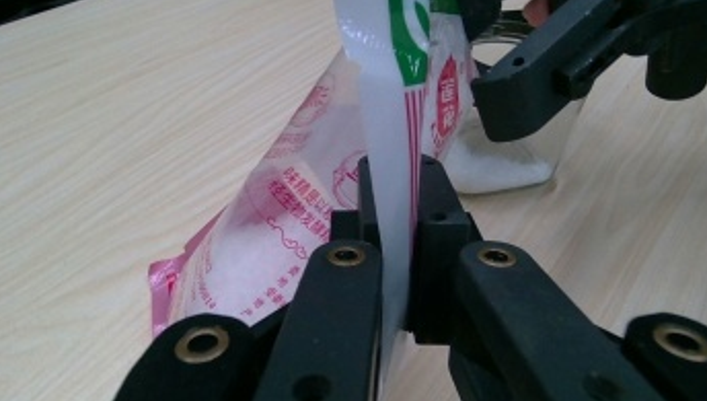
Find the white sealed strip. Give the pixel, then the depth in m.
column 385, row 128, 0.07 m
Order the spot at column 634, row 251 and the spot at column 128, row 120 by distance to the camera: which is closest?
spot at column 634, row 251
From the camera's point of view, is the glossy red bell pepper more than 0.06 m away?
not in this picture
